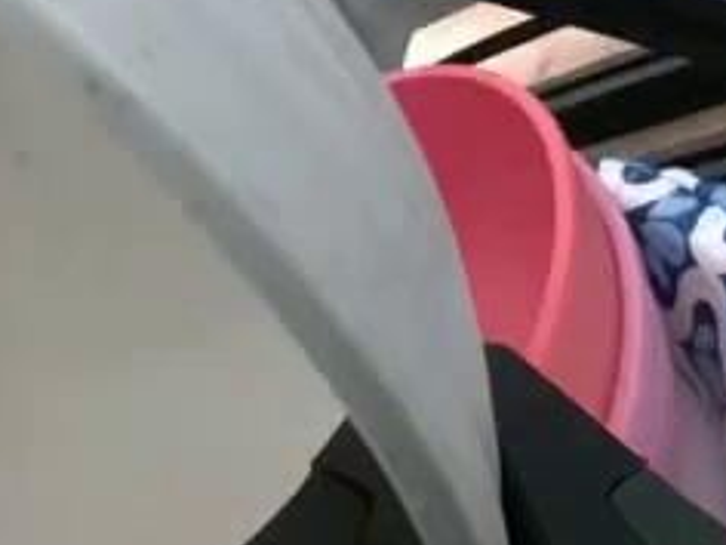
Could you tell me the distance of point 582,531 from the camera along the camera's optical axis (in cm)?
6.7

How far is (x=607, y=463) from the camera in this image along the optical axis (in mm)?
77

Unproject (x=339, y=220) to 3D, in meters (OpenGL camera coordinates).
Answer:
(-0.002, 0.003, -0.066)

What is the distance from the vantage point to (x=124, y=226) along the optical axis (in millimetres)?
120

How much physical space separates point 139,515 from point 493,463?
0.07 meters

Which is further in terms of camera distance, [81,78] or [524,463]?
[524,463]

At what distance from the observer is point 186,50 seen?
6.0 centimetres

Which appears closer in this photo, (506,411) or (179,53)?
(179,53)

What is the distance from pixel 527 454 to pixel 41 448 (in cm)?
8.5

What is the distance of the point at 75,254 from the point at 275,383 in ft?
0.10

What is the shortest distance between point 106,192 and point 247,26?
0.05 metres

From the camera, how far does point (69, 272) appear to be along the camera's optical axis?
12.8 cm

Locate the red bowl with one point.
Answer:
(512, 244)

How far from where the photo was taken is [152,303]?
125 mm

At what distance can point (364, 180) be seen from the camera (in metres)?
0.07

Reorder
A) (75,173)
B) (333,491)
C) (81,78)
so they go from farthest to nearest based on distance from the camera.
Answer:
1. (75,173)
2. (333,491)
3. (81,78)

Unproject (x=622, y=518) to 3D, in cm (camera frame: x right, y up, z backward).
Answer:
(1.7, -1.6, -6.9)

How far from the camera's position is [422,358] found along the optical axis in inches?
2.69
